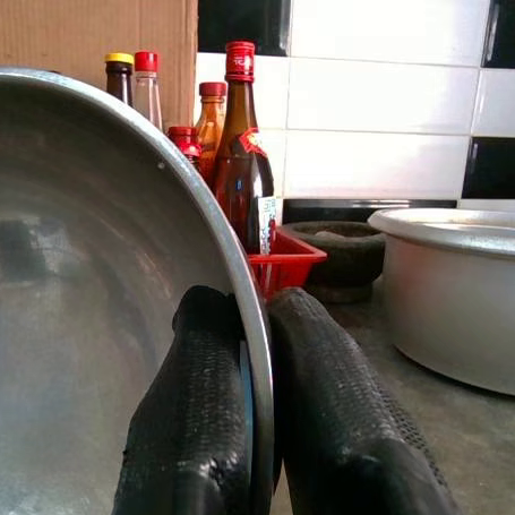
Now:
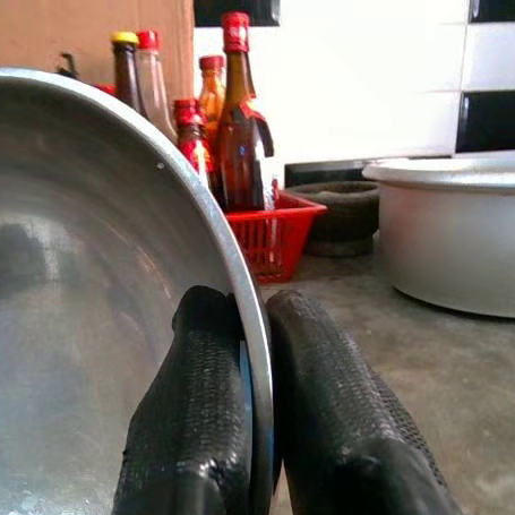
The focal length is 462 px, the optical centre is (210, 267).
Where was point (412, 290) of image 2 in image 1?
[416, 354]
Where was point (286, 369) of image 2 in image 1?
on the gripper
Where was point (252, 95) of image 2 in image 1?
[254, 129]
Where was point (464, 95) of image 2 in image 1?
[473, 140]
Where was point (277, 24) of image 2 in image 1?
[285, 54]
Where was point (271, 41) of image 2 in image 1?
[277, 74]
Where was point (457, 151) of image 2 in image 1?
[463, 197]
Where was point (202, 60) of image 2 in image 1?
[202, 86]
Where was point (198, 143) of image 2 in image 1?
hidden
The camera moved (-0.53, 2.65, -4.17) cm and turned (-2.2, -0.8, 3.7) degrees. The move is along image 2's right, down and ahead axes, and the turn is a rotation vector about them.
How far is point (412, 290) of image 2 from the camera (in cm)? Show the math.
Match in image 1: (416, 354)
Lens distortion: small
With the camera's turn undone = (416, 354) rotated by (2.2, 0.8, -3.7) degrees = (427, 323)
Parallax in y = 323 - 290 = 33 px
Pixels from centre = 323 - 267 = 56 px
Depth = (focal length × move down - pixels from centre × move ahead) / parallax = (462 × 2.65 - 56 × (-4.17)) / 33 = (1224.3 - (-233.52)) / 33 = 1457.82 / 33 = 44.2 cm
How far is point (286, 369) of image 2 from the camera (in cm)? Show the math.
Match in image 1: it moves with the camera, so can't triangulate
Depth by eye ≈ 7.3 cm
